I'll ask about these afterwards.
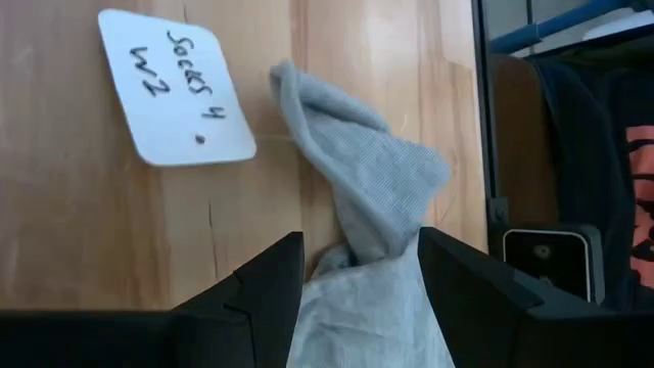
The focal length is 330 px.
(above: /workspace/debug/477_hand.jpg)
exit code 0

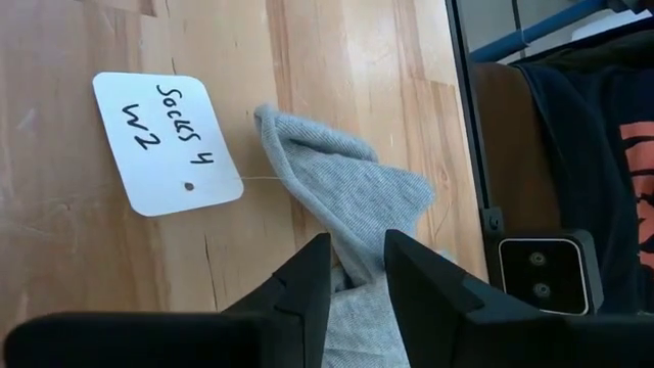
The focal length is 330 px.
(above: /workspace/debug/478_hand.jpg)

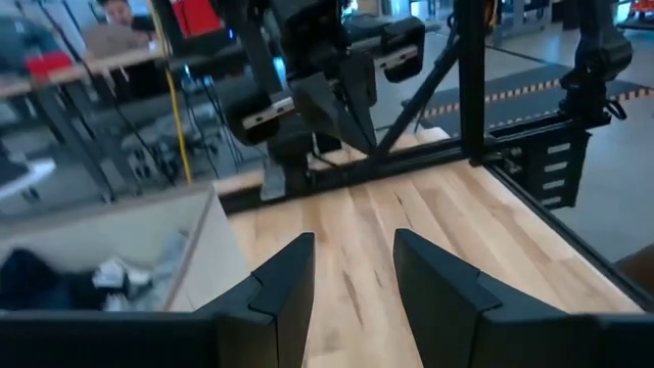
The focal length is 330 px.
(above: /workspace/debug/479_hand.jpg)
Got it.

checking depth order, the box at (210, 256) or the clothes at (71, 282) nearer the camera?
I'd say the box.
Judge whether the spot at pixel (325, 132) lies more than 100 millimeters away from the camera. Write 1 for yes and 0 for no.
1
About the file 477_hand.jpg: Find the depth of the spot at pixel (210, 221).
The depth is 111 millimeters.
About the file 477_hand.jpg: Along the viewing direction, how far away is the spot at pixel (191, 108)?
The camera is 92 millimeters from the spot at pixel (191, 108).
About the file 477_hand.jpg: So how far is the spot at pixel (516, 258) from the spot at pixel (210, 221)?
I get 180 millimeters.
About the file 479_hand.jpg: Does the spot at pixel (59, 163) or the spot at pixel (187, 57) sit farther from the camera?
My answer is the spot at pixel (59, 163).
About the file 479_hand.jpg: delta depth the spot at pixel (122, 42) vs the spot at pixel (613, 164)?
It's 840 millimeters farther away.
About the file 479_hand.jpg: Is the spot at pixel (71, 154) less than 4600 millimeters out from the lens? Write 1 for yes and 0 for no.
1
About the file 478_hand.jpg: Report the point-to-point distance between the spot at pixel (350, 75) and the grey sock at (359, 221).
My estimate is 87 millimeters.
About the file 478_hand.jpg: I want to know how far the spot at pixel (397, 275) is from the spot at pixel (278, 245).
They're about 60 millimeters apart.
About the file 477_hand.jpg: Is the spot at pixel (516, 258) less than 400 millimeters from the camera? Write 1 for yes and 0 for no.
1
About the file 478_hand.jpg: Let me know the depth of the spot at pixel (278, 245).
About 135 millimeters.
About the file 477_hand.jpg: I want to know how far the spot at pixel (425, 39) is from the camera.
That's 187 millimeters.
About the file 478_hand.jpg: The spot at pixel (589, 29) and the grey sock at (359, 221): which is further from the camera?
The spot at pixel (589, 29) lies farther out.
